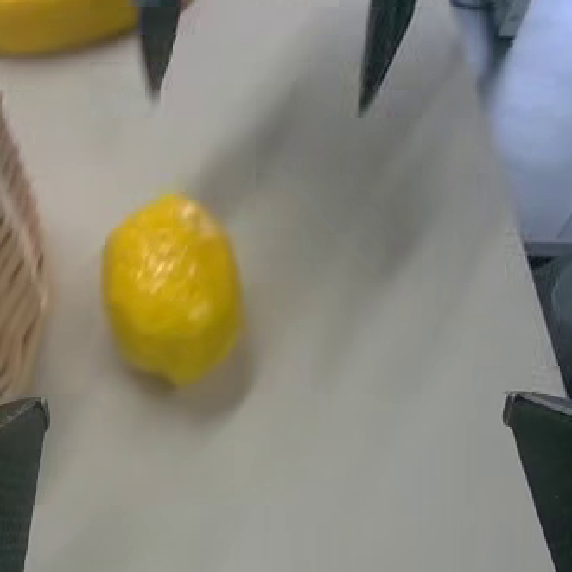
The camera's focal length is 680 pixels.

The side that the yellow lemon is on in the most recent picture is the left.
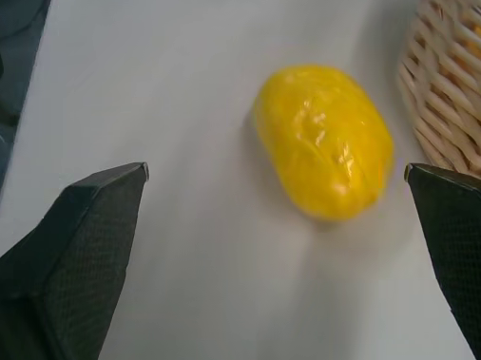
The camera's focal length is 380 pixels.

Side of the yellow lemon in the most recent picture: right.
